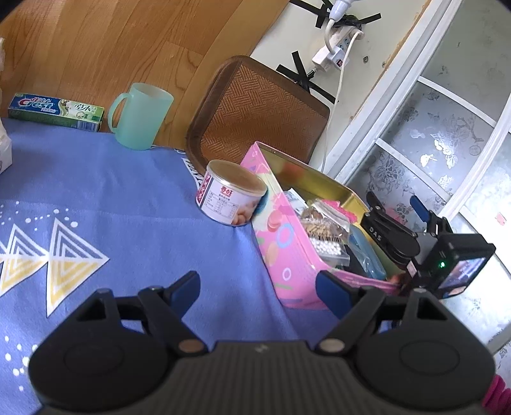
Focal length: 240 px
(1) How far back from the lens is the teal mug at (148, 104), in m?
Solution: 0.305 meters.
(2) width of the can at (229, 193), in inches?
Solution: 2.9 inches.
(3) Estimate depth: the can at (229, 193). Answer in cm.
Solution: 28.4 centimeters.
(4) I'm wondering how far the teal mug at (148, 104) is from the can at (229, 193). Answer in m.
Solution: 0.201 meters.
